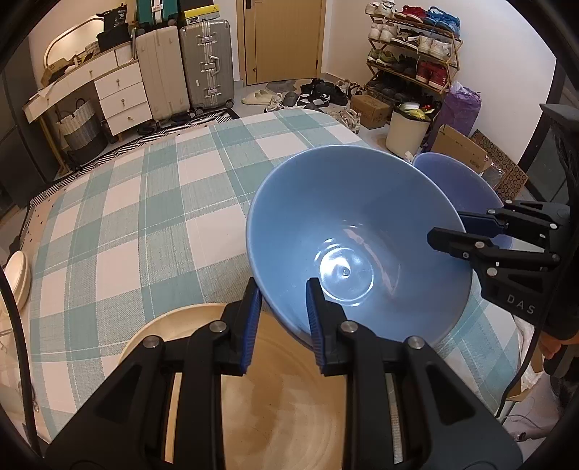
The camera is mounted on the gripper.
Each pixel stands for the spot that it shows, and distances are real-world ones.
How far does the spot at pixel x=151, y=78 sit from the spot at pixel x=347, y=340? No need to be exact. The distance from the spot at pixel x=347, y=340 to the spot at pixel x=151, y=78 is 86 in.
Roughly how far is the spot at pixel x=438, y=101 from the spot at pixel x=345, y=140 in the actual scene? No need to be exact. In the real scene, the spot at pixel x=438, y=101 and the spot at pixel x=345, y=140 are separated by 67 in, point to point.
Camera distance of the spot at pixel x=347, y=340? No need to be exact. The spot at pixel x=347, y=340 lies at roughly 3 in from the camera.
